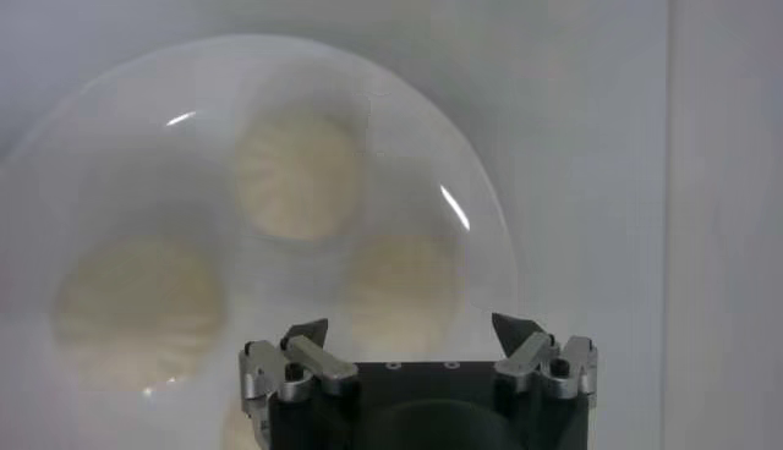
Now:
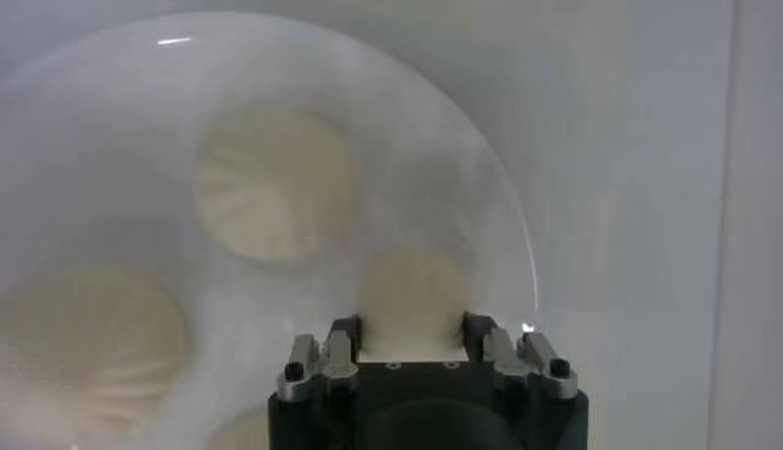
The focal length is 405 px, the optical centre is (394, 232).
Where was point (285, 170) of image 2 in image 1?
[305, 165]
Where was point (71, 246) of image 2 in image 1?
[128, 221]
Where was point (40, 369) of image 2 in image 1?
[99, 324]
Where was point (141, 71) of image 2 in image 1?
[194, 80]
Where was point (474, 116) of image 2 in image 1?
[458, 126]
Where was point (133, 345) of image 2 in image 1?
[175, 306]
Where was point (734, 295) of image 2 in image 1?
[674, 283]
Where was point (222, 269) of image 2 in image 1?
[250, 245]
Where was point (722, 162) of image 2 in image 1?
[663, 171]
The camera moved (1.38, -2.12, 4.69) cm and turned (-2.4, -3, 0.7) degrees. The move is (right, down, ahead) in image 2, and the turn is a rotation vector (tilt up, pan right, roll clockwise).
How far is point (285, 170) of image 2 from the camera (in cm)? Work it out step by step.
Match in image 1: (305, 165)
Lens distortion: small
With the camera's turn undone = (305, 165) rotated by (2.4, 3, -0.7) degrees = (325, 149)
Parallax in x = 325 - 285 = 40 px
Pixels from centre = 325 - 394 = -69 px
Depth = (focal length * move right - pixels from centre * move ahead) / parallax = (405 * 1.38 - (-69) * 4.69) / 40 = (558.9 - (-323.61)) / 40 = 882.51 / 40 = 22.1 cm
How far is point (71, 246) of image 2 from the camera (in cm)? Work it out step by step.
Match in image 1: (128, 221)
Lens distortion: small
With the camera's turn undone = (128, 221) rotated by (2.4, 3, -0.7) degrees = (157, 208)
Parallax in x = 157 - 71 = 86 px
Pixels from centre = 157 - 394 = -237 px
Depth = (focal length * move right - pixels from centre * move ahead) / parallax = (405 * 1.38 - (-237) * 4.69) / 86 = (558.9 - (-1111.53)) / 86 = 1670.43 / 86 = 19.4 cm
